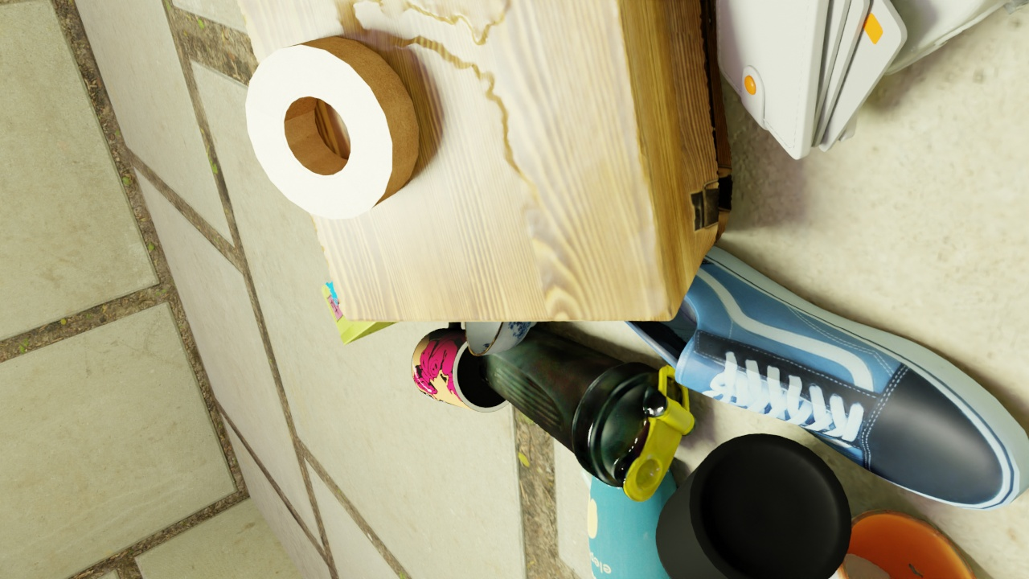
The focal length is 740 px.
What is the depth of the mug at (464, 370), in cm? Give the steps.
Opposite edges: (437, 328), (487, 412)
Physical size across the line of sight ≈ 10.2 cm
Size in the image = √((487 − 437)² + (412 − 328)²) = 98 px
Distance from the camera = focal length × physical size / size in the image = 740 × 10.2 / 98 = 77.0 cm
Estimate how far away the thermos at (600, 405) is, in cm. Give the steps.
Opposite edges: (482, 357), (669, 467)
Physical size across the line of sight ≈ 18.2 cm
Size in the image = √((669 − 482)² + (467 − 357)²) = 217 px
Distance from the camera = focal length × physical size / size in the image = 740 × 18.2 / 217 = 62.1 cm
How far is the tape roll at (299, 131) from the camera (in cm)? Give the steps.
Opposite edges: (331, 36), (331, 219)
Physical size across the line of sight ≈ 10.0 cm
Size in the image = 219 − 36 = 183 px
Distance from the camera = focal length × physical size / size in the image = 740 × 10.0 / 183 = 40.4 cm
